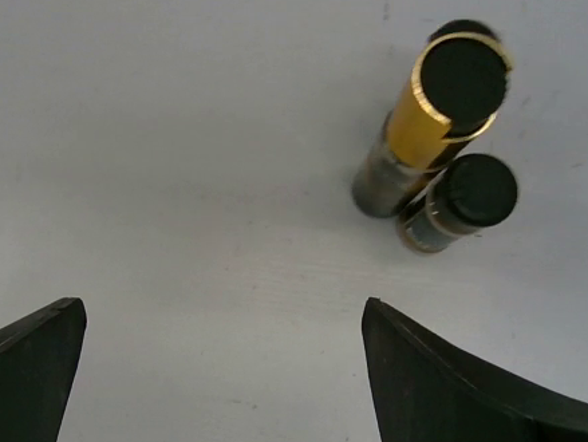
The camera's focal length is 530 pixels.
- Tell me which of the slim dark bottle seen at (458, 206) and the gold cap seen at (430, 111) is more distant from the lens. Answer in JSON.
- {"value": "slim dark bottle"}
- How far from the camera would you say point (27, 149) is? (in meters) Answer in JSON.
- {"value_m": 0.391}
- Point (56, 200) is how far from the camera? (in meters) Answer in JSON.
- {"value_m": 0.384}
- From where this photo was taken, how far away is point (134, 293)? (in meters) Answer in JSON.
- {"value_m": 0.371}
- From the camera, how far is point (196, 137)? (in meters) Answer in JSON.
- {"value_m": 0.400}
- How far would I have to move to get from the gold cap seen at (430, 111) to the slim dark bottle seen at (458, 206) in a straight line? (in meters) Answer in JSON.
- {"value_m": 0.077}
